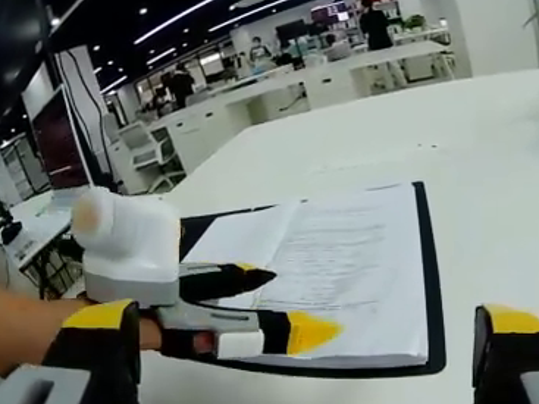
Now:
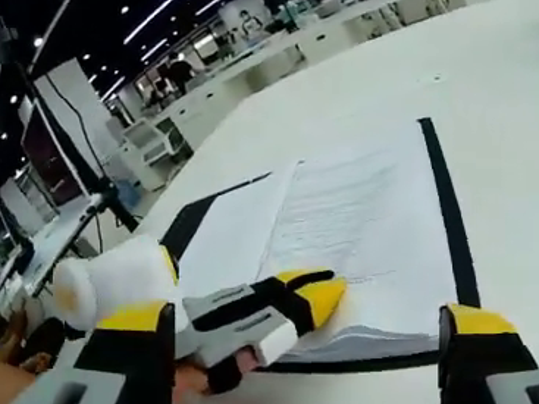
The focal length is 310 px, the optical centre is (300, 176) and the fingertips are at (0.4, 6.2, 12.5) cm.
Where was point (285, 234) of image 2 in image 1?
[281, 265]
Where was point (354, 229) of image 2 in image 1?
[345, 272]
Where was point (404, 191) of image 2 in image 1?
[391, 247]
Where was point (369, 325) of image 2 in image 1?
[353, 356]
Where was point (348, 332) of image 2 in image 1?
[333, 359]
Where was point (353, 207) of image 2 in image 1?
[343, 253]
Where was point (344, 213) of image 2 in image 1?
[335, 257]
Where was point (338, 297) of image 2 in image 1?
[325, 329]
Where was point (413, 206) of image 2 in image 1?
[398, 261]
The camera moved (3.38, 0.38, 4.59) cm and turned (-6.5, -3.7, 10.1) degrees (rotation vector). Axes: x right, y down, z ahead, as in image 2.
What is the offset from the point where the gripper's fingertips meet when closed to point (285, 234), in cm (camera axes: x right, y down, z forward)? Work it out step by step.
Match in image 1: (281, 265)
Lens distortion: small
Corrected for the turn = (281, 265) rotated by (6.5, 3.7, -10.1) degrees = (314, 228)
Shift in x = 314 - 285 = 29 px
Pixels from centre = 314 - 300 = 14 px
Depth = (focal length × move right - pixels from centre × move ahead) / shift = (310 × 3.38 - 14 × 4.59) / 29 = (1047.8 - 64.26) / 29 = 983.54 / 29 = 33.9 cm
Right of the camera = (x - centre x) × depth / focal length = (285 - 300) × 33.9 / 310 = -1.6 cm
Down from the camera = (y - centre y) × depth / focal length = (234 - 176) × 33.9 / 310 = 6.3 cm
Offset = (right, down, depth) - fingertips = (-1.6, 6.3, 33.9) - (0.4, 6.2, 12.5) = (-2.0, 0.1, 21.4) cm
Is that point where the fingertips would close? no
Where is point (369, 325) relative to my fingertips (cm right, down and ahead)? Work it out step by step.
Match in image 1: (353, 356)
Lens distortion: too large to triangulate
Estimated depth ≈ 19.2 cm
Right of the camera ≈ 4.7 cm
Down from the camera ≈ 10.2 cm
Offset = (right, down, depth) - fingertips = (4.7, 10.2, 19.2) - (0.4, 6.2, 12.5) = (4.3, 4.0, 6.7) cm
Is that point where the fingertips would close? no
